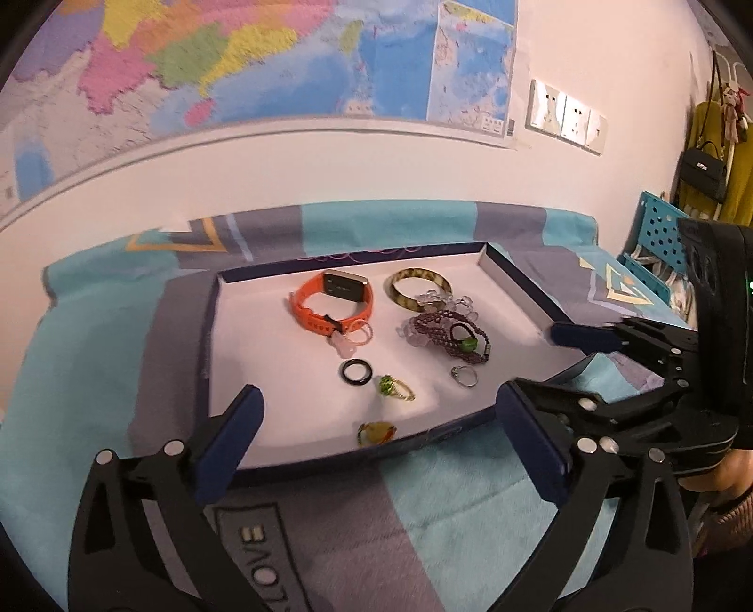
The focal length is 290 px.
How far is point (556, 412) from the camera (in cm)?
10.9
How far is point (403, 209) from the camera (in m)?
0.369
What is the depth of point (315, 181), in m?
0.325
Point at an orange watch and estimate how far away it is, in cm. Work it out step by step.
Location: (343, 285)
Opposite edges: (292, 311), (372, 293)
Size in the image = √((372 − 292)² + (311 − 293)²) = 82 px
Real size ≈ 6.9 cm
Depth = focal length × real size / size in the image = 290 × 6.9 / 82 = 24.4 cm
